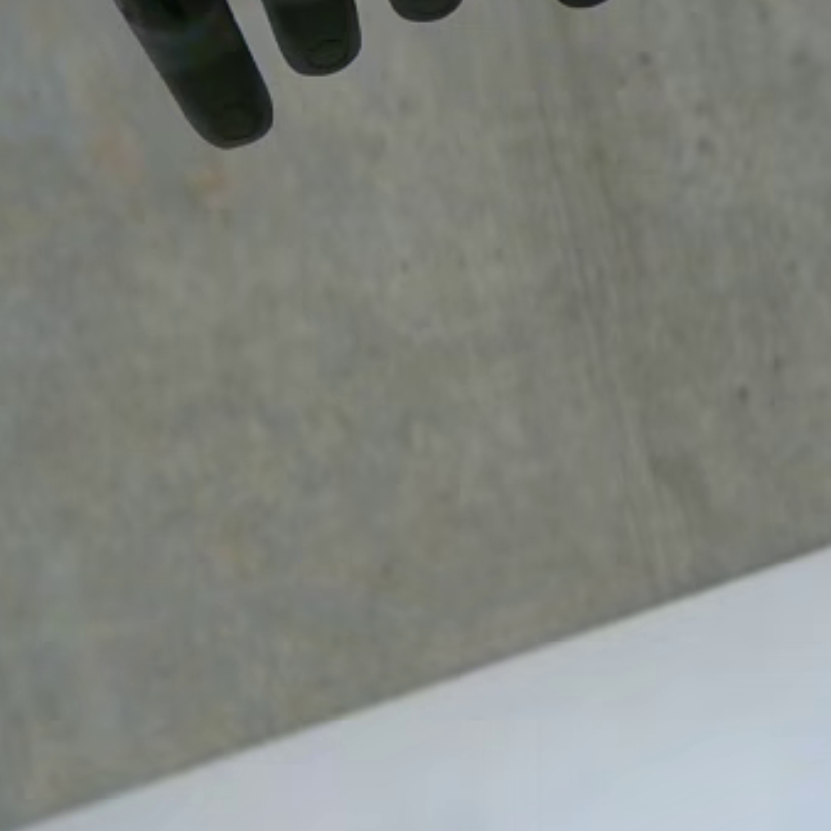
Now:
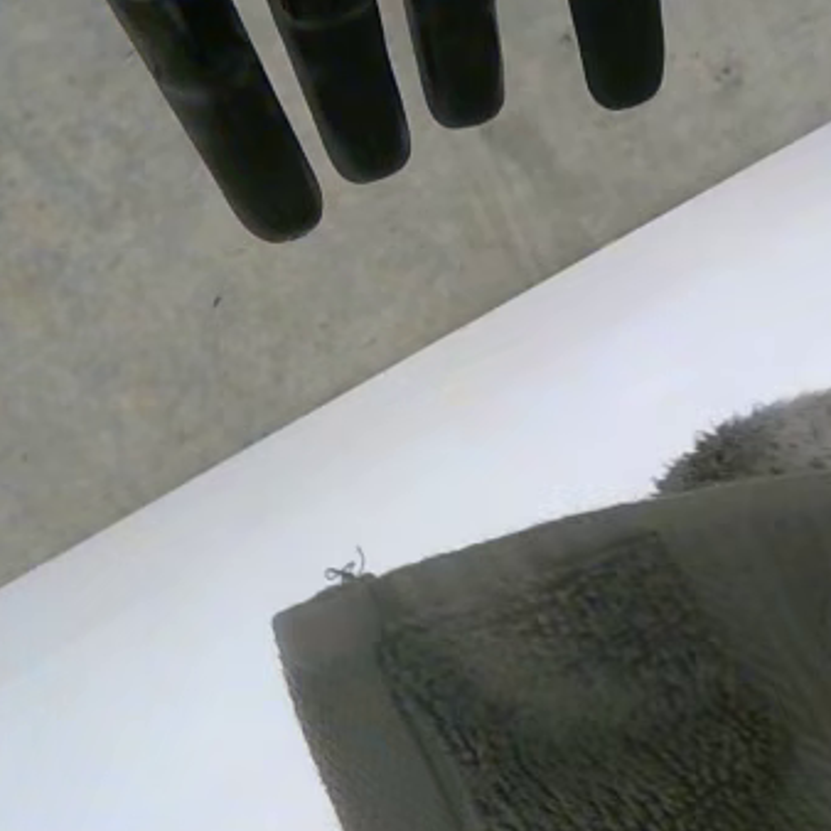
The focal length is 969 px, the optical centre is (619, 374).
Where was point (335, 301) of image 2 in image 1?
[486, 587]
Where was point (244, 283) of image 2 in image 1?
[413, 559]
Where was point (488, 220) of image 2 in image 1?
[636, 539]
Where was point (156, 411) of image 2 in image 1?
[307, 657]
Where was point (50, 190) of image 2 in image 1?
[277, 455]
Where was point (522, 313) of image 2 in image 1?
[649, 635]
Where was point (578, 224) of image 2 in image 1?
[715, 556]
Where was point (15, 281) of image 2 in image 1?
[227, 526]
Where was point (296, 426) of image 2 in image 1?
[424, 696]
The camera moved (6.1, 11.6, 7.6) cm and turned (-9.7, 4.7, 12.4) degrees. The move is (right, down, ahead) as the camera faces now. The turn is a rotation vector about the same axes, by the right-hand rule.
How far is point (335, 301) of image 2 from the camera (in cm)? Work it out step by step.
Same point in image 1: (486, 587)
Lens distortion: small
With the camera's turn undone = (486, 587) rotated by (9.7, -4.7, -12.4) degrees = (440, 454)
Disparity in y = 454 − 301 = 153 px
Pixels from centre = 454 − 374 = 80 px
Depth = (focal length × move down − pixels from centre × move ahead) / disparity = (969 × 11.6 − 80 × 7.6) / 153 = (11240.4 − 608) / 153 = 10632.4 / 153 = 69.5 cm
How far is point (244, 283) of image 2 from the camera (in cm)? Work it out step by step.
Same point in image 1: (413, 559)
Lens distortion: small
With the camera's turn undone = (413, 559) rotated by (9.7, -4.7, -12.4) degrees = (361, 444)
Disparity in y = 444 − 283 = 161 px
Pixels from centre = 444 − 374 = 70 px
Depth = (focal length × move down − pixels from centre × move ahead) / disparity = (969 × 11.6 − 70 × 7.6) / 161 = (11240.4 − 532) / 161 = 10708.4 / 161 = 66.5 cm
